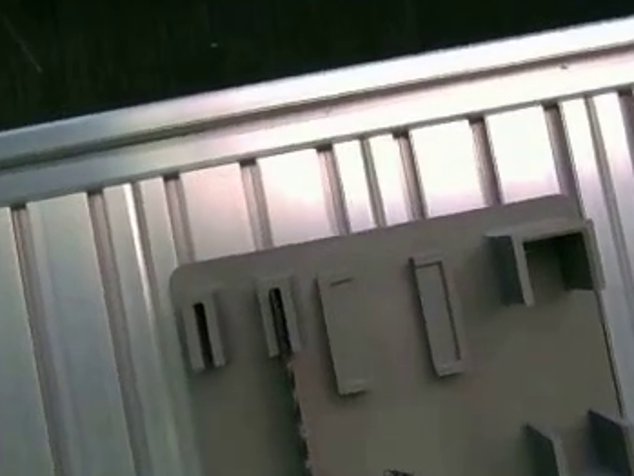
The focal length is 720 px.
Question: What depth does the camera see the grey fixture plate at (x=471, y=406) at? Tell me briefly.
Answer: Estimated at 35.9 cm.

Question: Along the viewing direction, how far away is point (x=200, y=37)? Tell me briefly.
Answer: I'd estimate 118.8 cm.

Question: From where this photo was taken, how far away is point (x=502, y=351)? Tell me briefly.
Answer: I'd estimate 36.0 cm.

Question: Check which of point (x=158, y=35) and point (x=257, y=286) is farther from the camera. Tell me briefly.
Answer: Point (x=158, y=35) lies farther out.

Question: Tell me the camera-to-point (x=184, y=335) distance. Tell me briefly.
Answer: 35.6 cm or so.

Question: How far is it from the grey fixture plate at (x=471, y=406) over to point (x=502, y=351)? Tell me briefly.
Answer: 3.1 cm

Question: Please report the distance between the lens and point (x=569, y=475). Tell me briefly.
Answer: The depth is 34.6 cm.

